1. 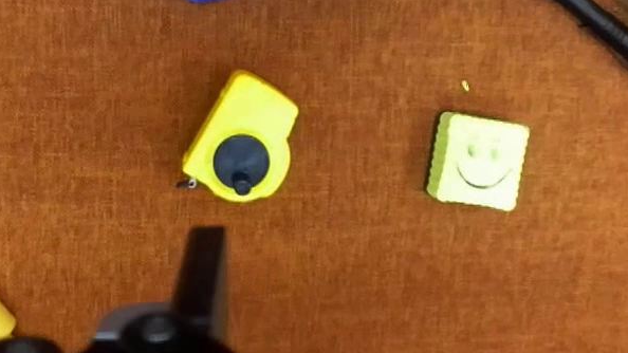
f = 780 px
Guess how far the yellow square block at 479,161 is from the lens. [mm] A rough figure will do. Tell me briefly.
The depth is 448 millimetres.
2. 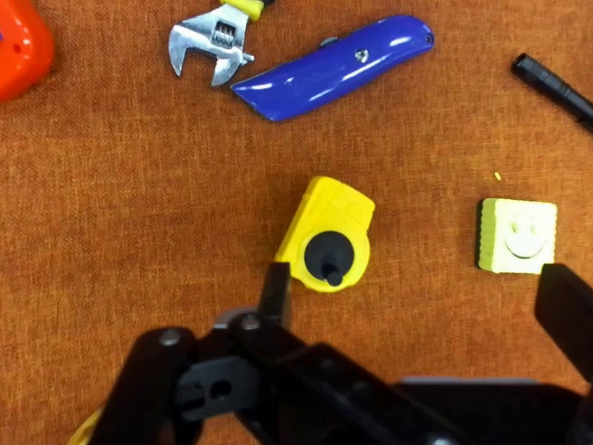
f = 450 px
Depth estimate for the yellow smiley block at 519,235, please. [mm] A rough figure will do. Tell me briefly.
Depth: 295 millimetres.
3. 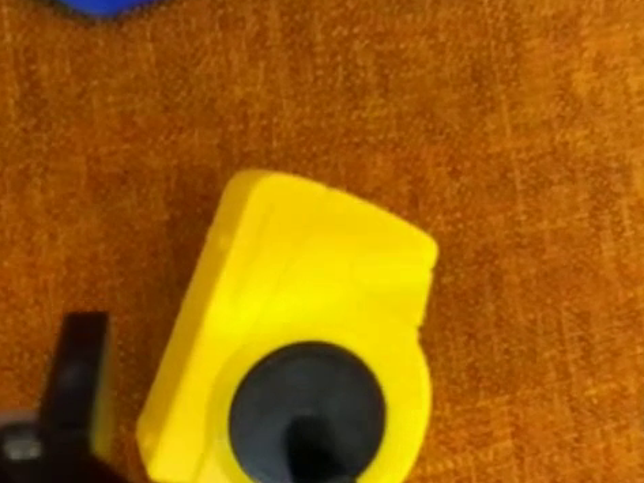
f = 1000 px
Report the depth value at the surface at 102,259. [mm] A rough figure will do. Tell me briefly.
It's 200 millimetres away.
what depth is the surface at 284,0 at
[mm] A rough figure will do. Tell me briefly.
That's 215 millimetres.
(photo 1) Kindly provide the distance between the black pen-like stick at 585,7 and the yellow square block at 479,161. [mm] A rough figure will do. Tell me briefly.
My estimate is 111 millimetres.
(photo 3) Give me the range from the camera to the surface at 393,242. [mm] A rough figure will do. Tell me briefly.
It's roughly 188 millimetres from the lens.
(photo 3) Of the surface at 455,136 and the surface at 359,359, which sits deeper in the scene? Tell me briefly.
The surface at 455,136.
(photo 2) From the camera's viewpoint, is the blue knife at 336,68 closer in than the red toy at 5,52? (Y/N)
N
